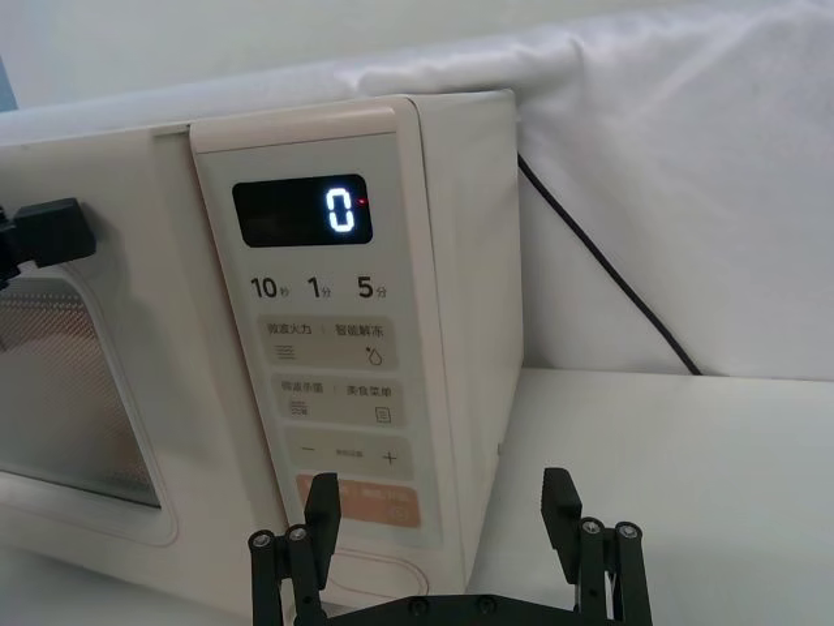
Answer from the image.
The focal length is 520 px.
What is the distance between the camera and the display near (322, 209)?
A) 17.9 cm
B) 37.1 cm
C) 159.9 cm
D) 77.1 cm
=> A
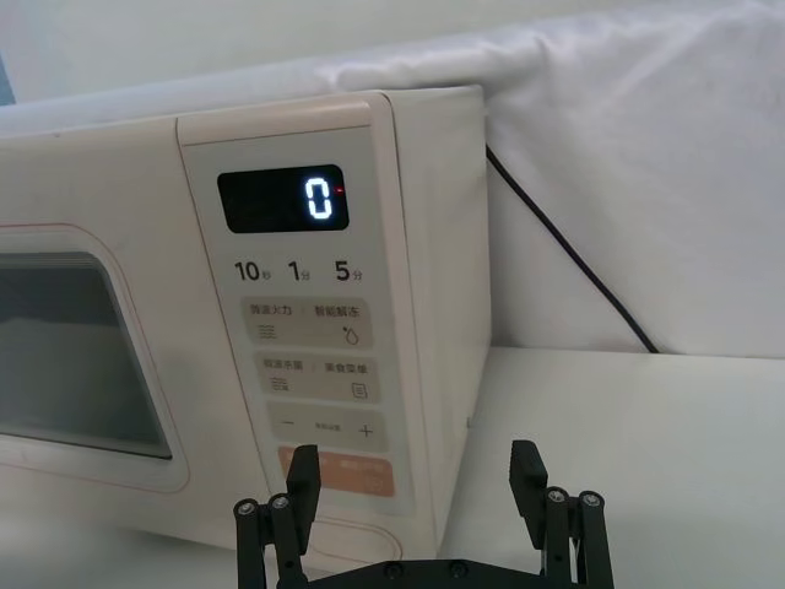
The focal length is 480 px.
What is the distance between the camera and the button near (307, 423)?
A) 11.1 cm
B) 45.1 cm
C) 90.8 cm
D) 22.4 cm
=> D
